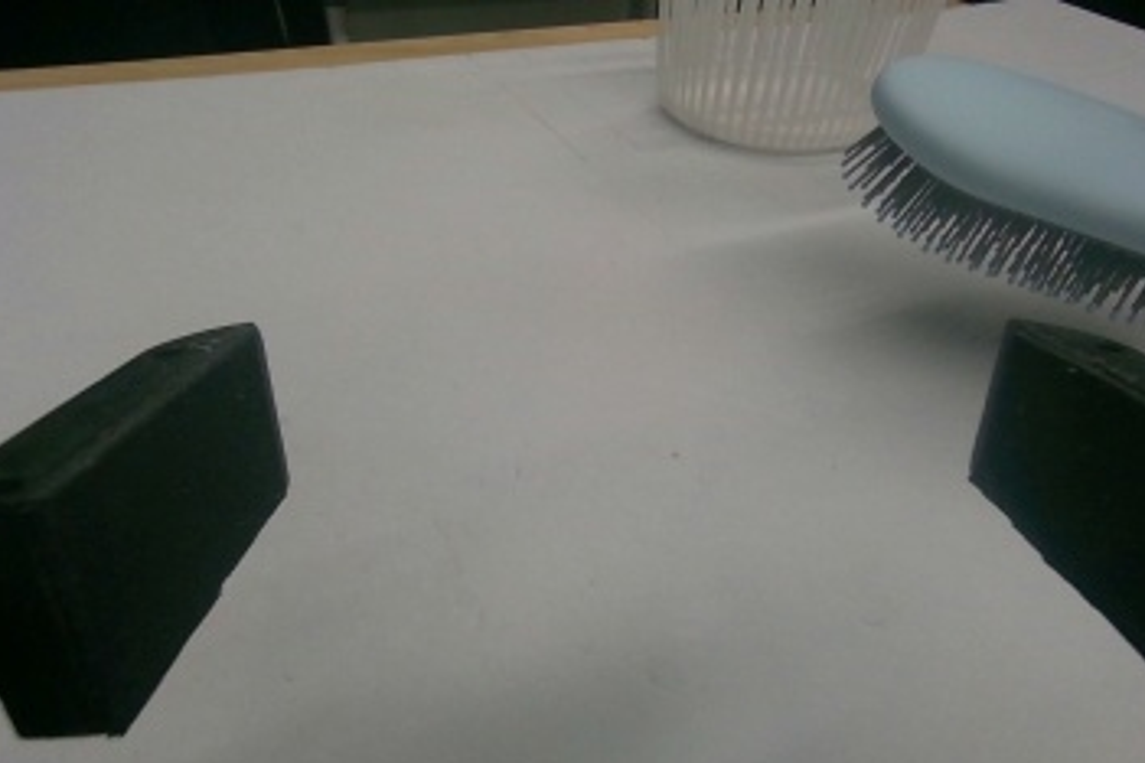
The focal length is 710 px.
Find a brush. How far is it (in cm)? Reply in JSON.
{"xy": [1061, 194], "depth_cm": 18.8}
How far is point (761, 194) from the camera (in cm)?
30.8
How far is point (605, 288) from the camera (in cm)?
24.5
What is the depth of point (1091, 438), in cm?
7.3
